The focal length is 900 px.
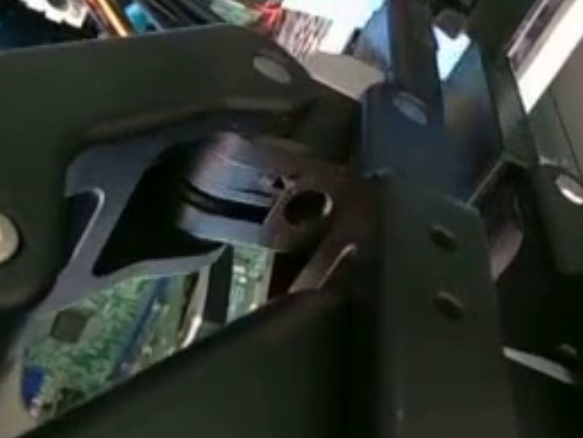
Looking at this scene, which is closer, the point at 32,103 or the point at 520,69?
the point at 32,103

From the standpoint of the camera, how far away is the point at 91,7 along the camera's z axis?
26.3cm

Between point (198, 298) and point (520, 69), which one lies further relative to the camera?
point (198, 298)

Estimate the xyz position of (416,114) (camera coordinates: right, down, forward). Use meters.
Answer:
(0.016, -0.014, 0.115)

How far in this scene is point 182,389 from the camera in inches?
2.94

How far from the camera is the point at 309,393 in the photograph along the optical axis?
0.259 ft

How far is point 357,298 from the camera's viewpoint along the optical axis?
8.7cm

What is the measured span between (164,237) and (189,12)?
16.8 centimetres

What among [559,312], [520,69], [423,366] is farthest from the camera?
[520,69]

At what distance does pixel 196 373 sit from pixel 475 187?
0.066 metres

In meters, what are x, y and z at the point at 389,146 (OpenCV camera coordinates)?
(0.012, -0.009, 0.107)

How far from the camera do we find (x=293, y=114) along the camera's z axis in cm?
10.9

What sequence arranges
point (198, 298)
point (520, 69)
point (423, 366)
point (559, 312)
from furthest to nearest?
1. point (198, 298)
2. point (520, 69)
3. point (559, 312)
4. point (423, 366)

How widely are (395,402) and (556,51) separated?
11.9 cm

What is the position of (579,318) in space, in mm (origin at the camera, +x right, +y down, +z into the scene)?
(31, 11, 97)

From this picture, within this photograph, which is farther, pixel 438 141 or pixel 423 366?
pixel 438 141

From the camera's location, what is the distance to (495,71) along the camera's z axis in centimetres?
14.5

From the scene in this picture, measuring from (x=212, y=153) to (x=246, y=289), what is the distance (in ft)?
0.810

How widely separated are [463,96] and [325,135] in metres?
0.040

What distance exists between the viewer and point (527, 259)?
0.113 m

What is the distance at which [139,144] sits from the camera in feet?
0.308

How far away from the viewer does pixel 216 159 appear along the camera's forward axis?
10.6 cm

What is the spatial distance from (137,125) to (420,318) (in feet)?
0.114
